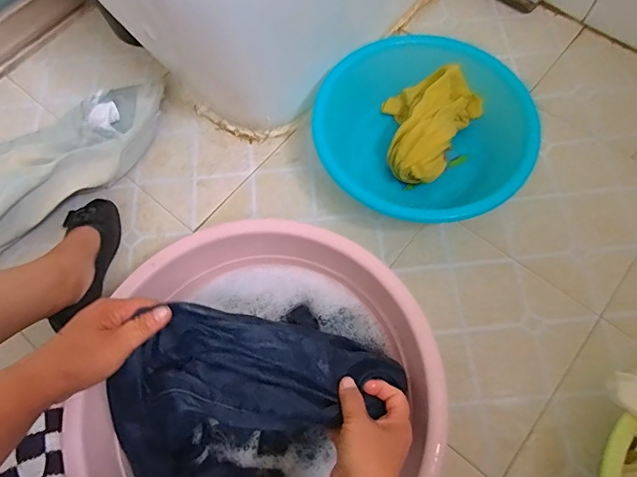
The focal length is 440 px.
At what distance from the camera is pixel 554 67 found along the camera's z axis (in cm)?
88.1

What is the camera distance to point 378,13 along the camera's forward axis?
0.84m

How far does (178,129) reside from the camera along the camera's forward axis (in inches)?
33.73

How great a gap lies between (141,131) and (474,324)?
657 mm

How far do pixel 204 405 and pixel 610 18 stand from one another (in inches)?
41.29

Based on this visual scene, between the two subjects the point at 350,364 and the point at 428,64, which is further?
the point at 428,64

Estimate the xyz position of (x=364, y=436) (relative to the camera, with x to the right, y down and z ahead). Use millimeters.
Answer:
(41, 176, 393)

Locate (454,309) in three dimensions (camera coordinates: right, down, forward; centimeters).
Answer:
(21.3, 11.1, 69.3)

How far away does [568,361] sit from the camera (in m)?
0.66

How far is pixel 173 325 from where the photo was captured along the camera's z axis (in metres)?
0.41

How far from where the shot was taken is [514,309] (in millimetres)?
693

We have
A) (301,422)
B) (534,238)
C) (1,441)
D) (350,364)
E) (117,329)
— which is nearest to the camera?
(1,441)

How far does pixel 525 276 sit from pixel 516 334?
99mm

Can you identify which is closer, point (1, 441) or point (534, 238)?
point (1, 441)

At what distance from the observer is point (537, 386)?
0.65m

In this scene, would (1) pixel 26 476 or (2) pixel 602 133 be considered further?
(2) pixel 602 133

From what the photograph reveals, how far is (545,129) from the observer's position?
32.41 inches

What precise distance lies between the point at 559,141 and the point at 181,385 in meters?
0.77

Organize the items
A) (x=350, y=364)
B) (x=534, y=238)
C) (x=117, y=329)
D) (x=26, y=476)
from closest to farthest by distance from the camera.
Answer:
(x=117, y=329)
(x=350, y=364)
(x=26, y=476)
(x=534, y=238)

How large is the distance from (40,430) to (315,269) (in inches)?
16.06

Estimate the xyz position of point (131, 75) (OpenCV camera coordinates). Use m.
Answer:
(-0.379, -0.330, 0.892)

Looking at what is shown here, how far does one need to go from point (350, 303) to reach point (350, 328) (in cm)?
3.3

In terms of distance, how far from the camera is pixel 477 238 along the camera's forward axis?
74.8 cm
